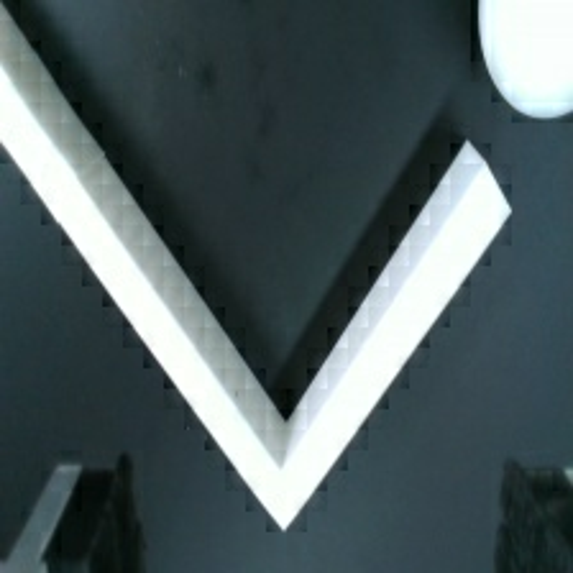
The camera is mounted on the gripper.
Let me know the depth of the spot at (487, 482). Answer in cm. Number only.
27

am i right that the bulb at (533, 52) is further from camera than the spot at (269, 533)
No

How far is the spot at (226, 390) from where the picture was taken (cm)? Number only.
24

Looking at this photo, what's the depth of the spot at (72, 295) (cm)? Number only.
27

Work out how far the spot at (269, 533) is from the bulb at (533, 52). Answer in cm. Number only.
24

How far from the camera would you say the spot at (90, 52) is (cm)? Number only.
23

